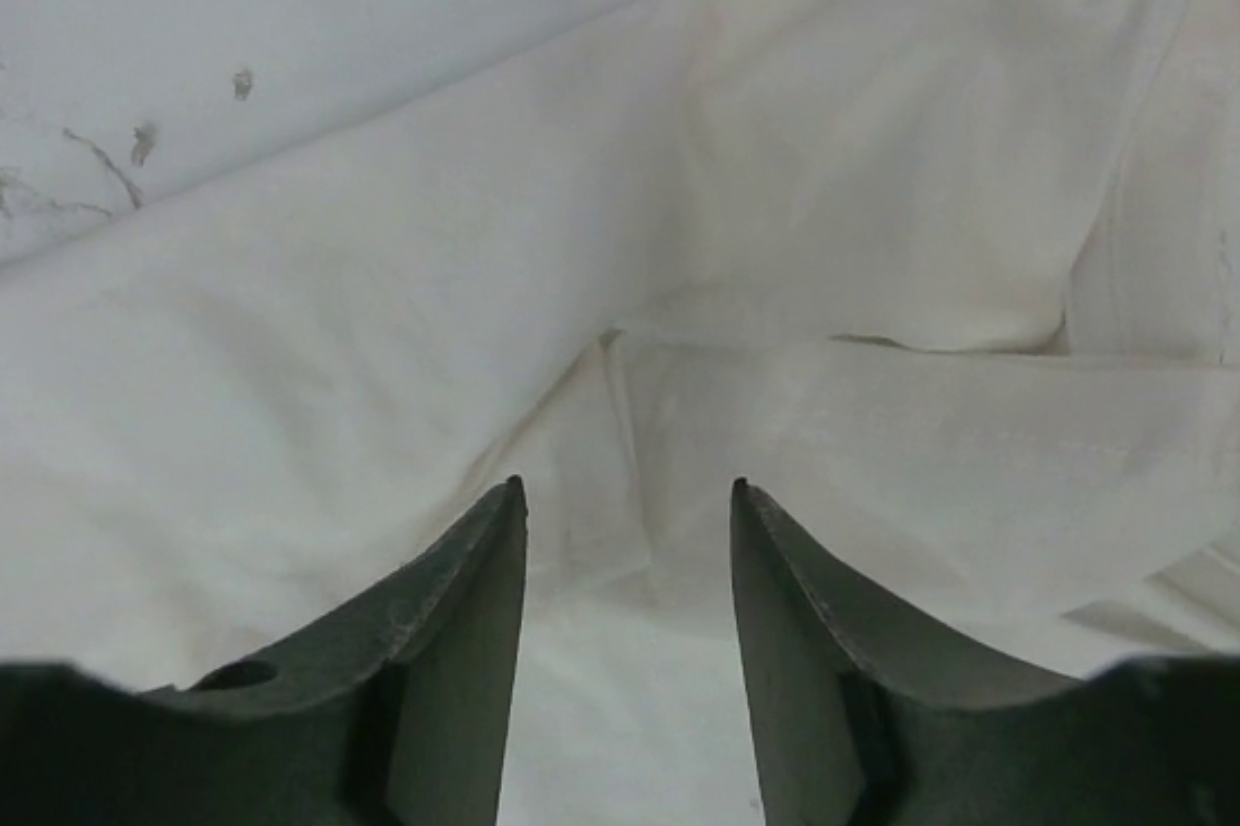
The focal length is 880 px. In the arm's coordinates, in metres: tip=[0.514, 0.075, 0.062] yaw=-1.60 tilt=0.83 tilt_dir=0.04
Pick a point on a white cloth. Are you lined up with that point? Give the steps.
White cloth: at (222, 406)
Going straight down, the gripper lands at: (643, 471)
Error right in the image: about -0.095 m
Error up in the image: about 0.014 m
Image right, in the arm's axes = (cos(yaw), sin(yaw)) = (cos(-1.60), sin(-1.60)) = (-0.029, -1.000)
Image up, in the arm's axes = (-sin(yaw), cos(yaw)) = (1.000, -0.029)
Move = error right * image right + error up * image up = -0.095 * (-0.029, -1.000) + 0.014 * (1.000, -0.029) = (0.017, 0.095) m
Goal = tip + move = (0.514, 0.075) + (0.017, 0.095) = (0.531, 0.170) m
Length of the move = sqrt(0.017^2 + 0.095^2) = 0.097 m
Lined up (within 0.02 m)? 0.097 >= 0.02, so no
